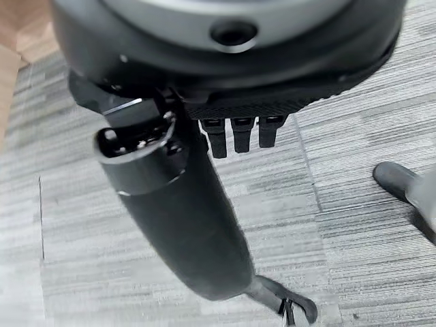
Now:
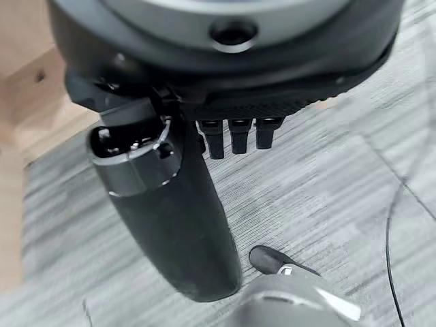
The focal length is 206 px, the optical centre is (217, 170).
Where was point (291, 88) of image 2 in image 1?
on the gripper
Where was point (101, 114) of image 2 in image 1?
on the gripper
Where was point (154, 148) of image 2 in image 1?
moved
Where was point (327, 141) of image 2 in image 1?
hidden
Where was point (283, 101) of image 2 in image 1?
on the gripper
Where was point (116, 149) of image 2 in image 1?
on the gripper
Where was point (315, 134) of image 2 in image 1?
hidden
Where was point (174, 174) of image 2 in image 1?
on the gripper
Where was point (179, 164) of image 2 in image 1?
on the gripper
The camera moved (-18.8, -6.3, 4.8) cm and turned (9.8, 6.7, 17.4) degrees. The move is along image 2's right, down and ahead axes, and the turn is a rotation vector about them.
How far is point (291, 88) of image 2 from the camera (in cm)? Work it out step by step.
Match in image 1: it moves with the camera, so can't triangulate
Depth ~ 5.7 cm
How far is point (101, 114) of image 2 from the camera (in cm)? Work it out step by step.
Match in image 1: it moves with the camera, so can't triangulate
Depth ~ 5.9 cm
